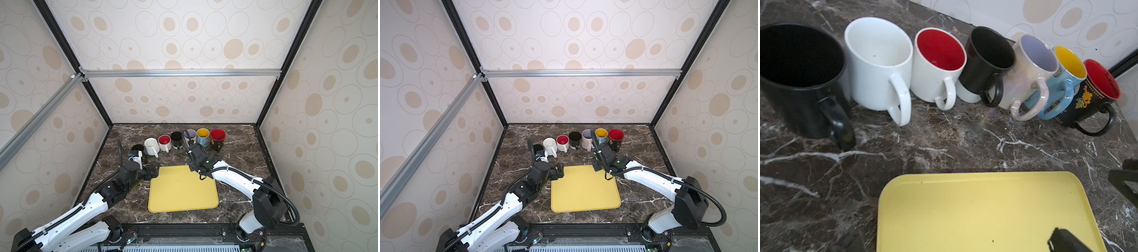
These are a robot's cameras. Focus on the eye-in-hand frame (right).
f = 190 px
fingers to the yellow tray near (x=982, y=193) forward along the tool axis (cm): 17
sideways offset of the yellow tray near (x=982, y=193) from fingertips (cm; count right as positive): 4
